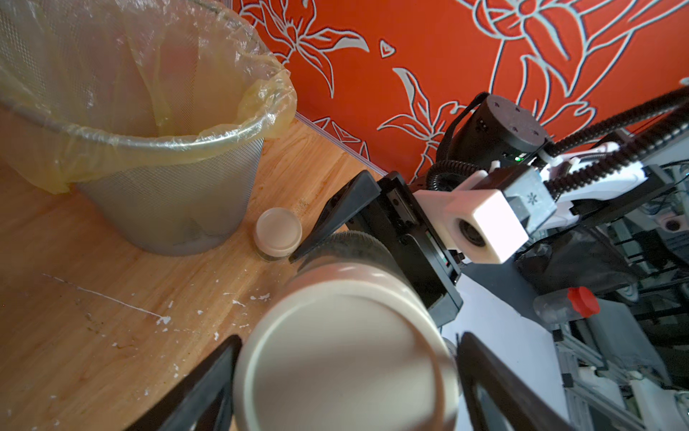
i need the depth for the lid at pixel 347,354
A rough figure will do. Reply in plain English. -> 83 mm, roughly.
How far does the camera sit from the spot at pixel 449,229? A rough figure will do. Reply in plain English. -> I'd estimate 159 mm.
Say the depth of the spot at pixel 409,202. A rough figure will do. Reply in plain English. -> Roughly 204 mm from the viewpoint.
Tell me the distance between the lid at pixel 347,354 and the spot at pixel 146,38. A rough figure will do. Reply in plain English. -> Around 447 mm, point to point.
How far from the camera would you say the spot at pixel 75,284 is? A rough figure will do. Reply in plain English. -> Depth: 343 mm.
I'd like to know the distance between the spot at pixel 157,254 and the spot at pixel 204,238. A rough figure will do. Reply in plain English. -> Roughly 76 mm.
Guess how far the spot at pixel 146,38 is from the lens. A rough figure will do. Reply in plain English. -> Looks like 324 mm.
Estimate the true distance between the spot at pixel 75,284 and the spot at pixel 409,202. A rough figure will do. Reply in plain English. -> My estimate is 474 mm.
